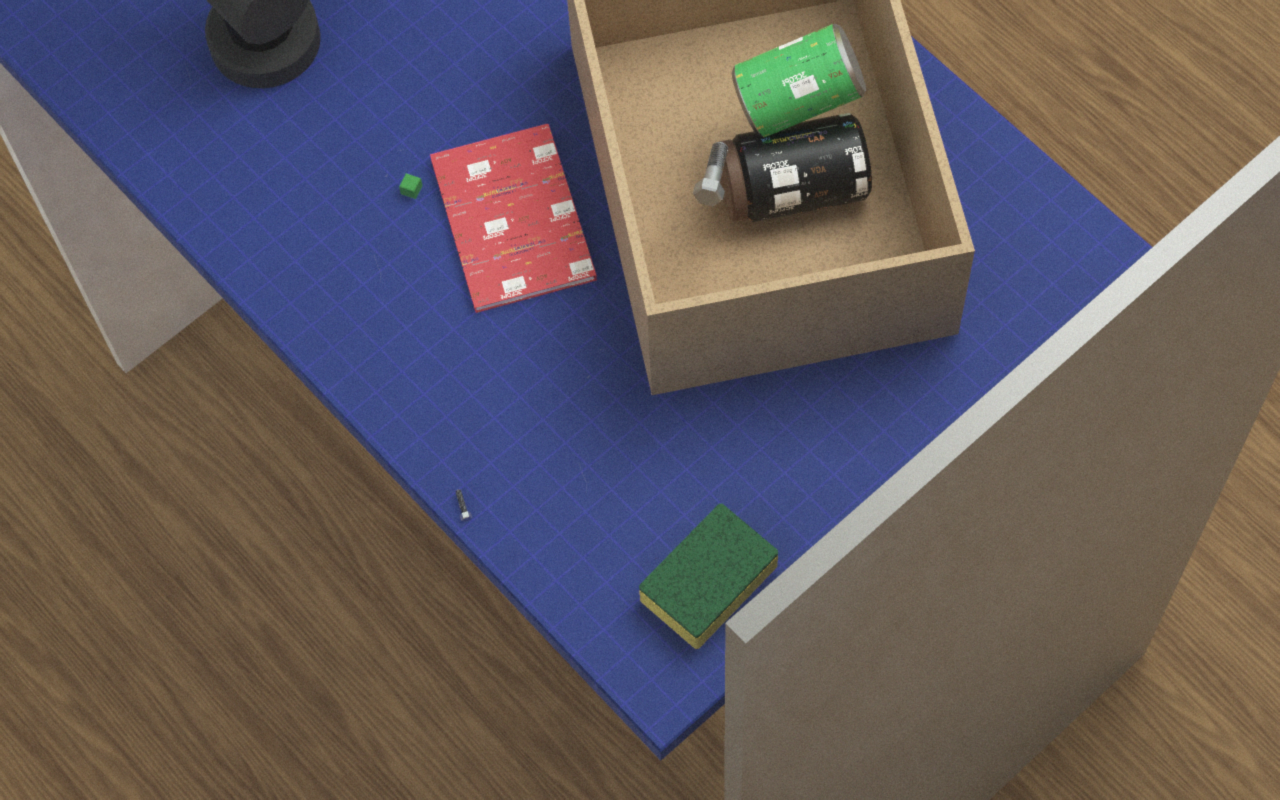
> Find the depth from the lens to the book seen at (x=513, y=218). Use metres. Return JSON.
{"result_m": 2.47}
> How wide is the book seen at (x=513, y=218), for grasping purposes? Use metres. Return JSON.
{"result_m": 0.12}
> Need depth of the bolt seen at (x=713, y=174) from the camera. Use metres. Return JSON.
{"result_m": 2.37}
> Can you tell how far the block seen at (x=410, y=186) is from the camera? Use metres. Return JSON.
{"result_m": 2.48}
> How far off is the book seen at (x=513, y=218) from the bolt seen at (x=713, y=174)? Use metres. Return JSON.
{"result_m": 0.22}
